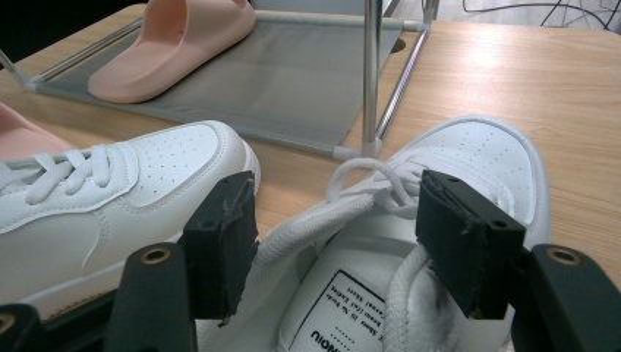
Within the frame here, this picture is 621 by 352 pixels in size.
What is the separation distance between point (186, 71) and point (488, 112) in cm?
34.0

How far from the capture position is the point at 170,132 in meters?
0.228

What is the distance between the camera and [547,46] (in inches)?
14.10

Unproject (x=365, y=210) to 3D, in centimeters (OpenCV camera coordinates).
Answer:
(2.1, 1.3, 11.9)

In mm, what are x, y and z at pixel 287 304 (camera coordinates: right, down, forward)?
(-10, 60, 149)

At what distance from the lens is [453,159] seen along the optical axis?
169 mm

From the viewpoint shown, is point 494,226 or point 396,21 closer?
point 494,226

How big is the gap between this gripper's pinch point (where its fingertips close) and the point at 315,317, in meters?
0.055

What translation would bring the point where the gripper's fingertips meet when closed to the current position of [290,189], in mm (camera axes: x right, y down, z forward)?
(-24, 5, 145)

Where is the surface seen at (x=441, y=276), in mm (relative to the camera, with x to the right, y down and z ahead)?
(34, 26, 81)

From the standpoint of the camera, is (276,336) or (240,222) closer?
(240,222)

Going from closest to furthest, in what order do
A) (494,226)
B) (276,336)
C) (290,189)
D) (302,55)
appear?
(494,226), (276,336), (290,189), (302,55)

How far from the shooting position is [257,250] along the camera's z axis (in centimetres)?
9.5

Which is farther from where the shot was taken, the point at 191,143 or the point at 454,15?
the point at 454,15

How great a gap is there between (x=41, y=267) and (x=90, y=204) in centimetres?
4.2

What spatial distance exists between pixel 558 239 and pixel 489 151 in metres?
0.083

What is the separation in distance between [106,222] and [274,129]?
0.550 feet

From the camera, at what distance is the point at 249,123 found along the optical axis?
320mm

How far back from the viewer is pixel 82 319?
62 millimetres

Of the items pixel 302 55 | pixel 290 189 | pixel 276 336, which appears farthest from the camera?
pixel 302 55

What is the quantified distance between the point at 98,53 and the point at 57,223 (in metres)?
0.432

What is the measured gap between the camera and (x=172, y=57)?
1.227ft

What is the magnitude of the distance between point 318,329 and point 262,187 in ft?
0.495

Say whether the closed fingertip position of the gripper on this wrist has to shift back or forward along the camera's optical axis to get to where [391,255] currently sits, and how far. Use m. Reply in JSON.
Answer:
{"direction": "forward", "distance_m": 0.026}

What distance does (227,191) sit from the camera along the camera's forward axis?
0.088 m

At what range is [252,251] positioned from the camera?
0.094 meters

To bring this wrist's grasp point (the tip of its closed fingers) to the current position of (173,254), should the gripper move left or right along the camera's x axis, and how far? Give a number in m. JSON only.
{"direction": "left", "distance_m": 0.037}
